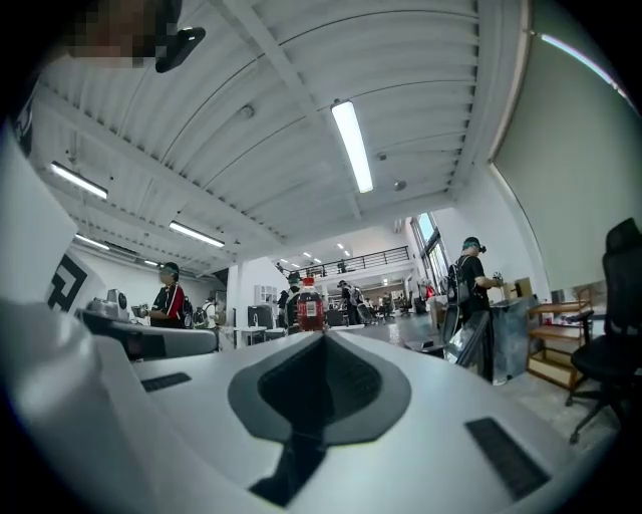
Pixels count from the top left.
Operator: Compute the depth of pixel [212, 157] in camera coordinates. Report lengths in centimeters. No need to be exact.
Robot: 136
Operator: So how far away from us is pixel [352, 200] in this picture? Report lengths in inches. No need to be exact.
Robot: 90
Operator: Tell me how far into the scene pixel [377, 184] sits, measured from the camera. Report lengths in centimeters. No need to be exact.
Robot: 214
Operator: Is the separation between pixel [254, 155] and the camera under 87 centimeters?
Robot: No
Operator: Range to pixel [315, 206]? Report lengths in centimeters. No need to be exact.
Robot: 253
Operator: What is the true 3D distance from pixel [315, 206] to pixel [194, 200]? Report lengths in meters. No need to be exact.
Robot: 2.02
